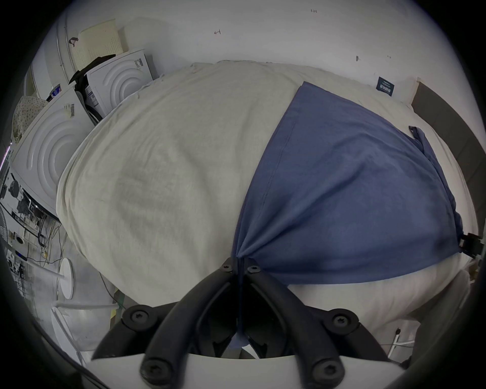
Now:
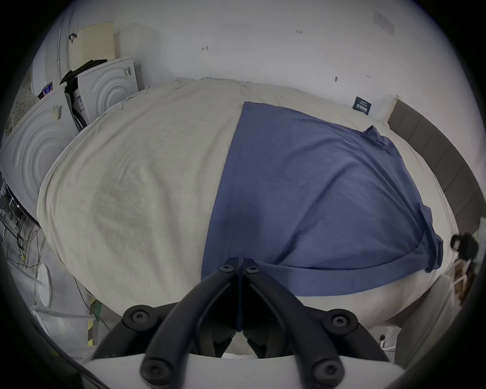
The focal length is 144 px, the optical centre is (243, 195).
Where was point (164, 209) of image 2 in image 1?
[201, 189]
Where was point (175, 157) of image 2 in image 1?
[207, 135]
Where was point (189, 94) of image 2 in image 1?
[209, 76]
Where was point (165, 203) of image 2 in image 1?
[201, 182]
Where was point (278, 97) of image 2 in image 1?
[303, 75]
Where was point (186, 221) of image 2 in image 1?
[227, 202]
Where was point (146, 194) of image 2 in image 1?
[177, 175]
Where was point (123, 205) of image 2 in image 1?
[150, 188]
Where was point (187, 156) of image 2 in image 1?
[220, 133]
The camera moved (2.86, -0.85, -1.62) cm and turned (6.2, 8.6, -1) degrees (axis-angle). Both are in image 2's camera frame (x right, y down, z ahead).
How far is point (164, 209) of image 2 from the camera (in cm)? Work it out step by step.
In image 1: (201, 189)
Lens distortion: too large to triangulate
Depth by eye ≈ 16.5 cm
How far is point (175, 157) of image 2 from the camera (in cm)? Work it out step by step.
In image 1: (207, 135)
Lens distortion: too large to triangulate
Depth by eye ≈ 22.2 cm
